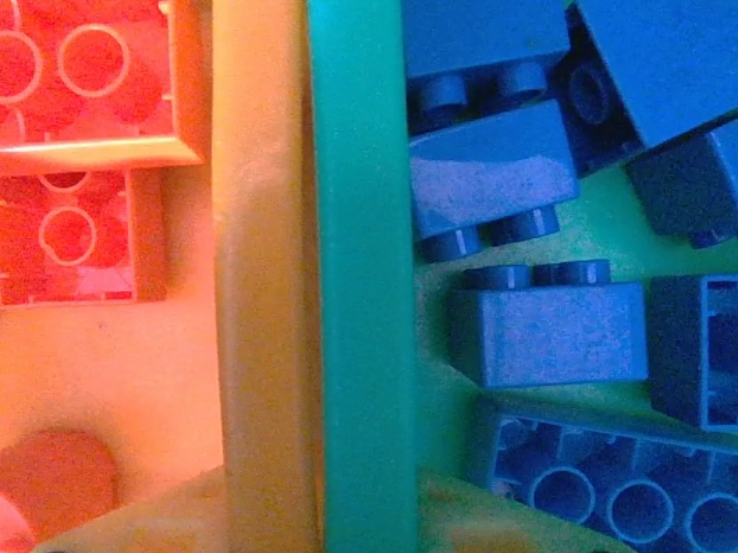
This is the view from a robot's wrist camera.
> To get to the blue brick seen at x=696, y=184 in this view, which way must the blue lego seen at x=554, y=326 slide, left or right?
right
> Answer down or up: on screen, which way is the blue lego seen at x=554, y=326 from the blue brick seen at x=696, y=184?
down
